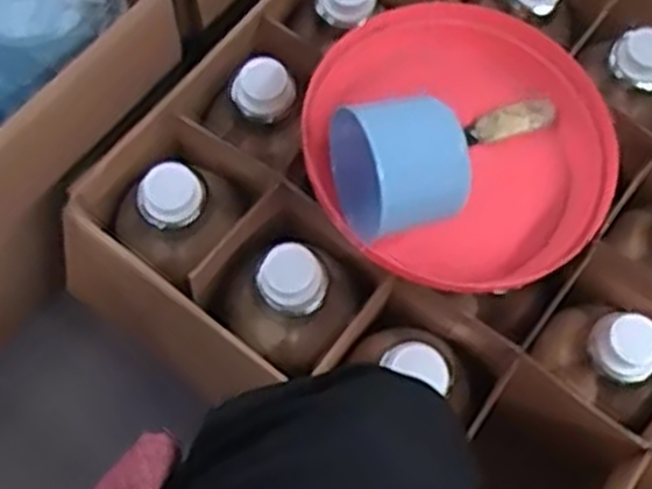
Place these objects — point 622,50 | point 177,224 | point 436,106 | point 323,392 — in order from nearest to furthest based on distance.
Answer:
point 323,392
point 436,106
point 177,224
point 622,50

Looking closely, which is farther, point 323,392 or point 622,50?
point 622,50

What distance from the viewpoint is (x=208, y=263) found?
0.683 metres

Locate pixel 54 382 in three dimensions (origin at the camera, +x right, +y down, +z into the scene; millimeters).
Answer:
(-242, 123, 798)

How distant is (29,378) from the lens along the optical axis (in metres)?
0.790

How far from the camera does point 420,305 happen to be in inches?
27.93

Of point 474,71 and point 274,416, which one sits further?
point 474,71

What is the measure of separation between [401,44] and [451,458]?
0.375 metres

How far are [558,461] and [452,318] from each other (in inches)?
5.27

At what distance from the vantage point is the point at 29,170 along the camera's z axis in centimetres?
67.6

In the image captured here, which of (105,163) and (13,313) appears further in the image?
(13,313)

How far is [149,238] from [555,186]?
0.319 meters

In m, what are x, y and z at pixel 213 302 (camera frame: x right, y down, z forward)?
(-0.090, 0.046, 0.714)

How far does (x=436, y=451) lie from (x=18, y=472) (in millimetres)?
548

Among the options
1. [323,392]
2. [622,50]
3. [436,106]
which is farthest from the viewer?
[622,50]

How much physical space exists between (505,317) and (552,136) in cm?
14.9

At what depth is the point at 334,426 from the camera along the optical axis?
38.2 centimetres

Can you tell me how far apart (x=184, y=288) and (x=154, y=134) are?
0.408 ft

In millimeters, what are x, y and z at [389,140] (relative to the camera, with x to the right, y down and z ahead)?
(42, -69, 589)

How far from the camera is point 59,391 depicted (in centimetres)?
80.3

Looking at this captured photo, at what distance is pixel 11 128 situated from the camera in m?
0.639

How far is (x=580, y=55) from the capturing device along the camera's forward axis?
0.792 meters

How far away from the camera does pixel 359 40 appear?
0.659 metres
